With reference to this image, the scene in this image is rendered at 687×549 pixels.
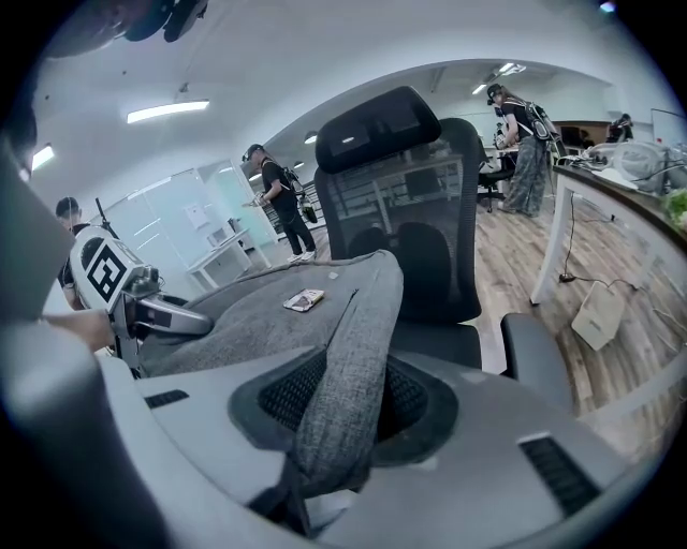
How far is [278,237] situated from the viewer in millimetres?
4236

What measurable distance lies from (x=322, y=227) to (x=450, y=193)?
3390mm

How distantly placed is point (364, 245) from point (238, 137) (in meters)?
4.532

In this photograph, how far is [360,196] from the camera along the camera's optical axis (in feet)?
1.562

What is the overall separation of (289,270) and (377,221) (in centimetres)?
30.0

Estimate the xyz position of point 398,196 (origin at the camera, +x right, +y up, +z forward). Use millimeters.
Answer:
(145, 200, 412)

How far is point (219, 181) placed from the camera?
2.872 metres

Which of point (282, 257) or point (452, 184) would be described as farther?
point (282, 257)

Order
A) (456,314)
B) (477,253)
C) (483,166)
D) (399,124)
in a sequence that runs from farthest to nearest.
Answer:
(483,166) → (477,253) → (456,314) → (399,124)

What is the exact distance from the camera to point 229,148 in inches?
112.00

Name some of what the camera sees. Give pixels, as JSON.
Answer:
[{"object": "bag", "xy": [337, 419]}]

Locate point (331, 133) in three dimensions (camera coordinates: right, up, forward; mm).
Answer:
(-45, 411, 404)

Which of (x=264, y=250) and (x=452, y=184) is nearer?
(x=452, y=184)

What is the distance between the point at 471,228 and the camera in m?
0.327

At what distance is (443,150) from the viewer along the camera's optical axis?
1.012ft

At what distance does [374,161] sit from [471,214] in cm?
30.2

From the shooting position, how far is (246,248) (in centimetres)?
435.3

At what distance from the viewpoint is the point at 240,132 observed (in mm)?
2646
